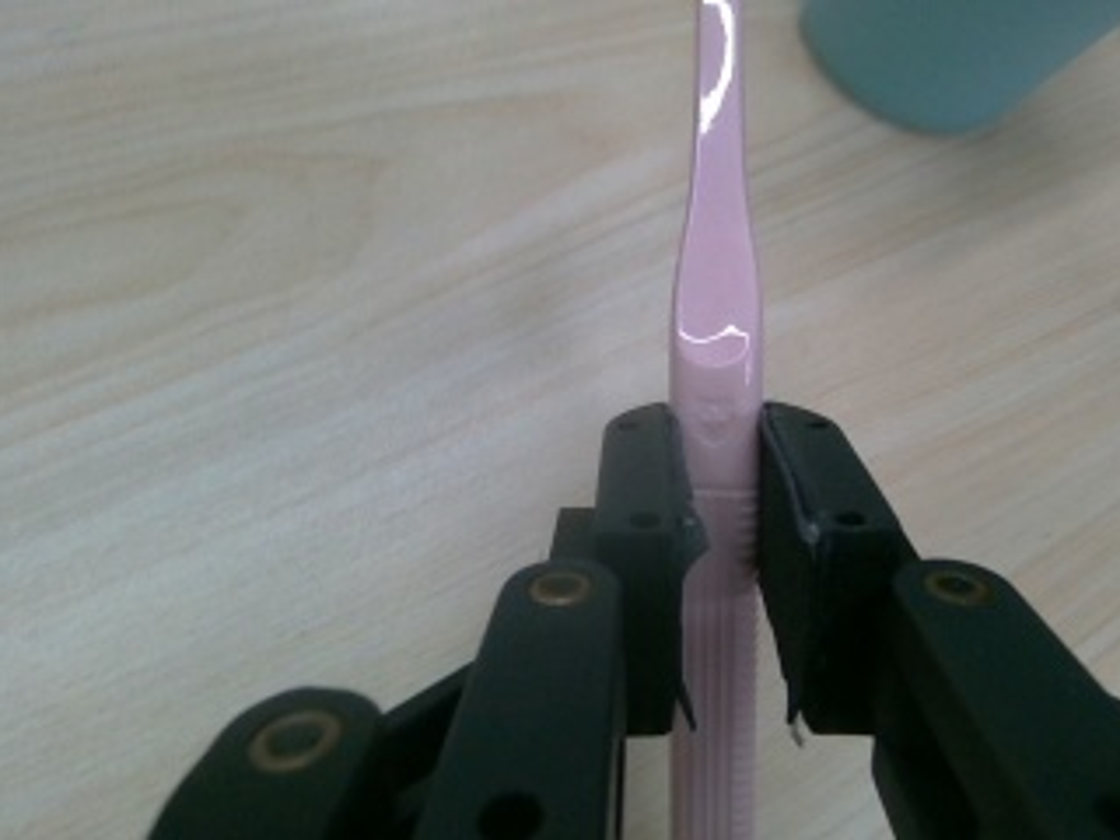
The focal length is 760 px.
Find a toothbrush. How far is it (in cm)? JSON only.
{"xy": [712, 260], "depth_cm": 9.7}
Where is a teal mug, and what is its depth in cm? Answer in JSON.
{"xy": [953, 54], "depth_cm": 17.7}
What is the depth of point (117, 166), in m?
0.15
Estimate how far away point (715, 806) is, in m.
0.10
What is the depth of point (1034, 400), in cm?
19.1
